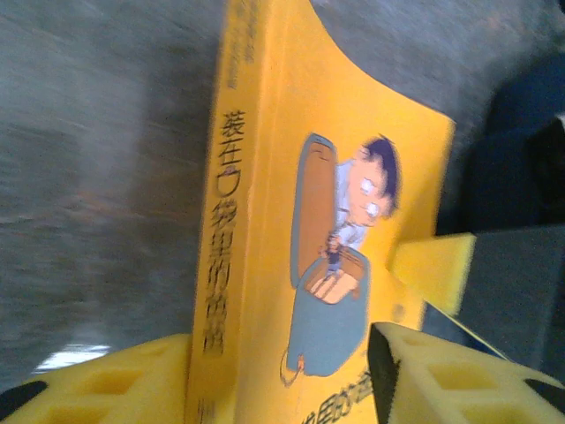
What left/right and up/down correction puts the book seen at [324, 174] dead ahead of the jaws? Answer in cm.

right 1.5 centimetres; up 3.0 centimetres

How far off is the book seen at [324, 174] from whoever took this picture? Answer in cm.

12.6 centimetres

